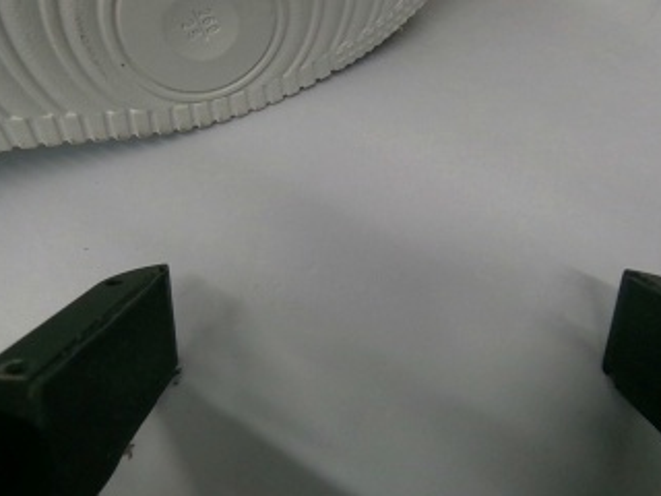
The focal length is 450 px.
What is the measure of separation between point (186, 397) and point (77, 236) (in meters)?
0.057

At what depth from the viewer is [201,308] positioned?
0.349 ft

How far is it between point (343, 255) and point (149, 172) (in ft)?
0.193

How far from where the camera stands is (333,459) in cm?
9.2

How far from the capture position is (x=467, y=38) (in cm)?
14.4

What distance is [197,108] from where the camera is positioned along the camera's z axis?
122 mm

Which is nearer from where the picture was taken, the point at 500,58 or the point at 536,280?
the point at 536,280

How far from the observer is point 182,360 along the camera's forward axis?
0.095 m

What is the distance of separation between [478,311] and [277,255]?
0.164ft

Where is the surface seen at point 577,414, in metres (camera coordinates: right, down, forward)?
(0.053, 0.036, 0.094)

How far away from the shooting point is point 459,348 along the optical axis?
101mm

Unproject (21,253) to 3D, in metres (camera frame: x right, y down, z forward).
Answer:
(-0.078, 0.001, 0.115)

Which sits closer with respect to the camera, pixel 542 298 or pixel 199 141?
pixel 542 298

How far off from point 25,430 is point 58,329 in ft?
0.046

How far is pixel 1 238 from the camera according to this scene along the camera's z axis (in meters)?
0.117

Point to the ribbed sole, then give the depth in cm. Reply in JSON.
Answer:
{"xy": [164, 50], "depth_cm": 10.5}

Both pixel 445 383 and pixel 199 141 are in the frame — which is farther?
pixel 199 141

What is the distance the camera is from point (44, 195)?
4.81 inches
